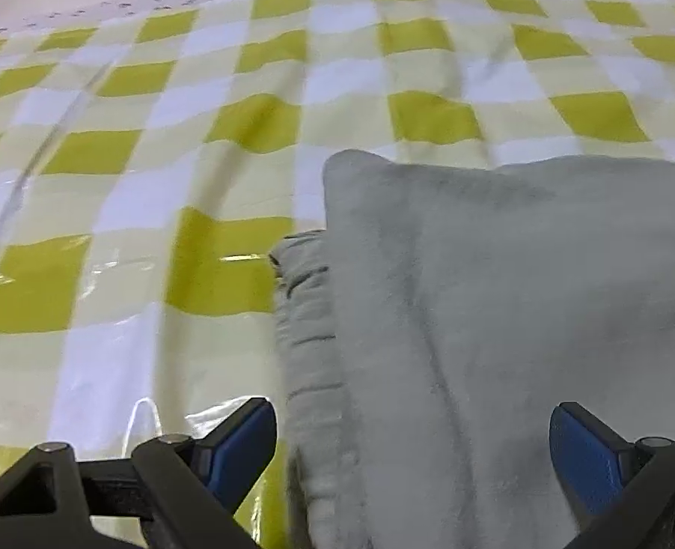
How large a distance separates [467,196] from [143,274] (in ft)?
0.47

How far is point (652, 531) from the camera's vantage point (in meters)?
0.06

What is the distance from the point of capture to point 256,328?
221mm

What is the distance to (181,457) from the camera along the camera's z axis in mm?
103

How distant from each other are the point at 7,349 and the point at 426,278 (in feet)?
0.62

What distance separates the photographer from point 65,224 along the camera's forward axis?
27.0 cm

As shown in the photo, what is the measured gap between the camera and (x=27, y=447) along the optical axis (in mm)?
191

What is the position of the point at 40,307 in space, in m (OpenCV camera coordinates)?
(-0.140, 0.015, 0.235)

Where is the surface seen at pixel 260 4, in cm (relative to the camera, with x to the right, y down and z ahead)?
(-8.0, -25.5, 48.4)

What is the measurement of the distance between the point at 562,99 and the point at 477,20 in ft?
0.45

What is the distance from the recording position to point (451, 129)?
1.034 ft

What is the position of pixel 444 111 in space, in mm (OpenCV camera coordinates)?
(64, -100, 329)

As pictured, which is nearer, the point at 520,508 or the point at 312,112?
the point at 520,508

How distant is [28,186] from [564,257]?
29.0 cm

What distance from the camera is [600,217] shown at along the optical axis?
0.668 feet

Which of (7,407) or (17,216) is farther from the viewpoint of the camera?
(17,216)

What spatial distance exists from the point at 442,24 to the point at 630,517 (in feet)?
1.39

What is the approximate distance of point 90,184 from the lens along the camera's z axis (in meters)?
0.29

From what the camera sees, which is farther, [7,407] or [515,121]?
[515,121]

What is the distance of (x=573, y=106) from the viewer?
33.0 centimetres

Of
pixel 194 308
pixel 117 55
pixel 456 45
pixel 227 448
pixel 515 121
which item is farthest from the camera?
pixel 117 55

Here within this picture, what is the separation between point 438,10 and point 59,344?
0.39 m

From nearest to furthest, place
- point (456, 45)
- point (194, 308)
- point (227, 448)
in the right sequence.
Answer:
point (227, 448) < point (194, 308) < point (456, 45)
